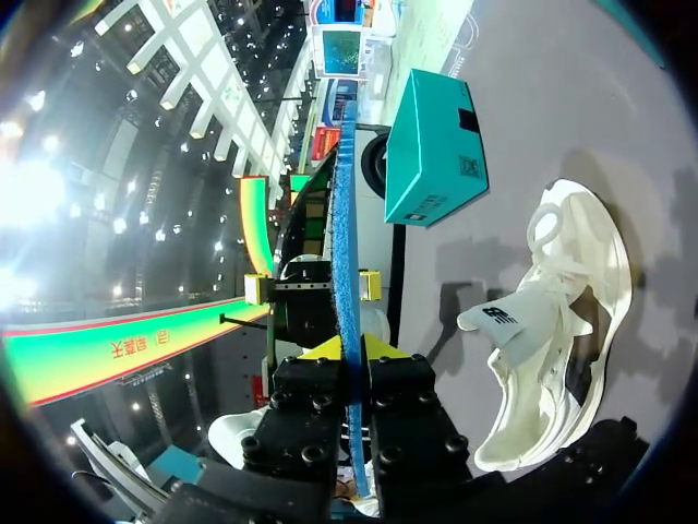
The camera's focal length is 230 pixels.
distance from the spot at (285, 193) to the spot at (315, 199) (feet) ... 13.9
how much farther the spot at (285, 193) is than the spot at (176, 112) (feet) ... 9.4
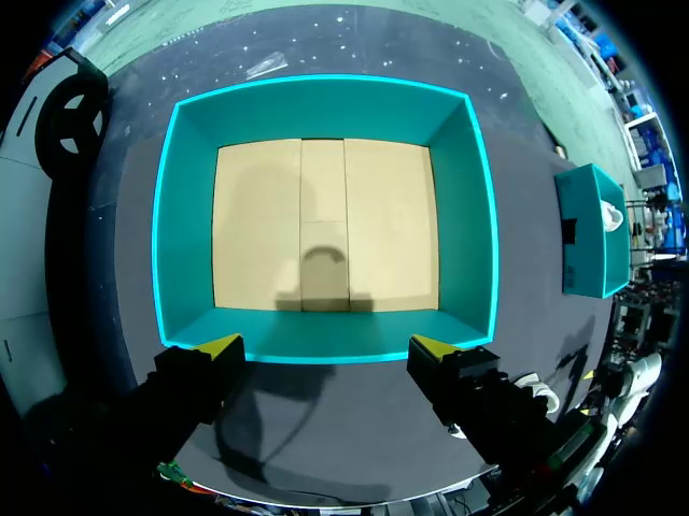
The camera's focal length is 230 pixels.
distance from the spot at (239, 231) to the spot at (490, 147) (feet) ... 1.6
how much farther the spot at (239, 231) is than the spot at (179, 310) (feet) ... 0.3
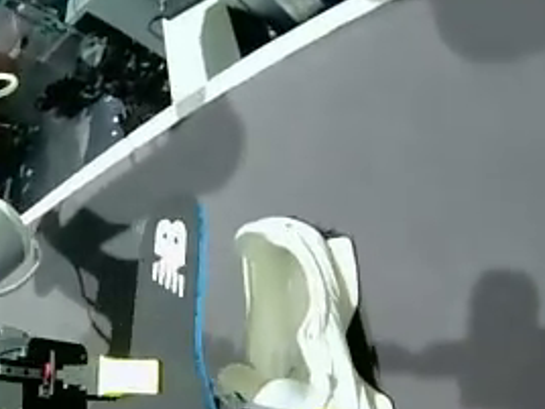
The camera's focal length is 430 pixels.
distance from the spot at (204, 180) to the spot at (245, 137) (feet) ... 0.3
